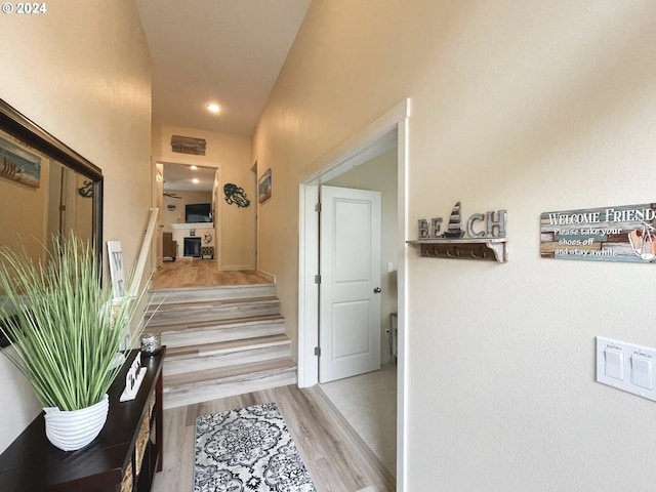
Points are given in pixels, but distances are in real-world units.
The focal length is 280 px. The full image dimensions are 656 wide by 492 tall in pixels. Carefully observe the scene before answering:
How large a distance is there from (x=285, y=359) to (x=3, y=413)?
2394mm

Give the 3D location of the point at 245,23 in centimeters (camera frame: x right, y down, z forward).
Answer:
(-80, -216, 273)

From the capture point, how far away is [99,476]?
0.84 m

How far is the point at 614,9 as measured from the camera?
2.25ft

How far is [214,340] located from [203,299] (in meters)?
0.73

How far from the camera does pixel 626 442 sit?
68 cm

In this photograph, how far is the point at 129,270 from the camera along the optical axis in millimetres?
2350

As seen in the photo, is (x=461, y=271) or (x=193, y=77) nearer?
(x=461, y=271)

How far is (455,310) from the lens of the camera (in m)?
1.12

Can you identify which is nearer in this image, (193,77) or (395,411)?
(395,411)

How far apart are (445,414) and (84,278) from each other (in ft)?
4.84

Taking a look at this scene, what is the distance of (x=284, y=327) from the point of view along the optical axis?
3410mm

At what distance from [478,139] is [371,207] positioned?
2123mm

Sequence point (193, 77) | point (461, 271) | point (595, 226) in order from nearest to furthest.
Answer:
point (595, 226), point (461, 271), point (193, 77)

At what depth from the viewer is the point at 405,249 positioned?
4.52 ft

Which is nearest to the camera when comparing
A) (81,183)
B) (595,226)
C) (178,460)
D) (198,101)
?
(595,226)

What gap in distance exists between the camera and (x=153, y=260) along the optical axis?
162 inches

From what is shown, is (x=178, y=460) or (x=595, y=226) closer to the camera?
(x=595, y=226)

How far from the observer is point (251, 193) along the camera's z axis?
5793 millimetres

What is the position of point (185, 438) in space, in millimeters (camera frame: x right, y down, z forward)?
(-1069, 1437, 2111)

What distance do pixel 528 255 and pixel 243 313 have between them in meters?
3.23

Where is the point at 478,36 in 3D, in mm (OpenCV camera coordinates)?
(535, -747, 1007)

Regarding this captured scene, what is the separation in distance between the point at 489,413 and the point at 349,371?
2.19m
